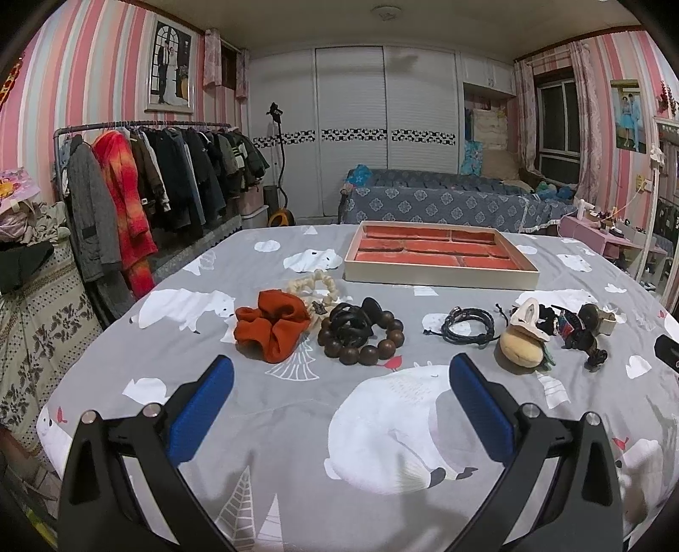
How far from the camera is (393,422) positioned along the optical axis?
0.184 m

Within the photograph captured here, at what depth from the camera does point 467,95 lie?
276.3cm

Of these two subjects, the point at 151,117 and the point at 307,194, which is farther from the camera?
the point at 307,194

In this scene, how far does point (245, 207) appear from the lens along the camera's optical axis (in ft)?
8.780

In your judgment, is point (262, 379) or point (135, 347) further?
point (135, 347)

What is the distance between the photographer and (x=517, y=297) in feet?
1.097

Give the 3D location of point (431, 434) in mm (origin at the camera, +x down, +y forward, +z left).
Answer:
(122, 169, -71)

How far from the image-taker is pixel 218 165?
173.2 cm

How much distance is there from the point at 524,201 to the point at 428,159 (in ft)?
6.649

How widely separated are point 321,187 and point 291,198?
456 millimetres

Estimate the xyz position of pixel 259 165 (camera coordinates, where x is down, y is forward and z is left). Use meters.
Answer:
(-1.136, 2.356, 0.811)

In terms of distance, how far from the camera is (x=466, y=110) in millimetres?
2832

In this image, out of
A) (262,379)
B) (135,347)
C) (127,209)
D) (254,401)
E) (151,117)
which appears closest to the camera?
(254,401)

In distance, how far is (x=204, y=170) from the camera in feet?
5.096

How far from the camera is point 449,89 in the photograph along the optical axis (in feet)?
8.580

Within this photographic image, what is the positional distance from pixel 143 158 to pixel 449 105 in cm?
350.7

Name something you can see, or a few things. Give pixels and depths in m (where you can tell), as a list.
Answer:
- brown bead bracelet (365, 340)
- cream bracelet (314, 286)
- dark cord bracelet (467, 325)
- orange scrunchie (272, 325): 0.267 m

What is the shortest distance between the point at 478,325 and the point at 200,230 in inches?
70.99
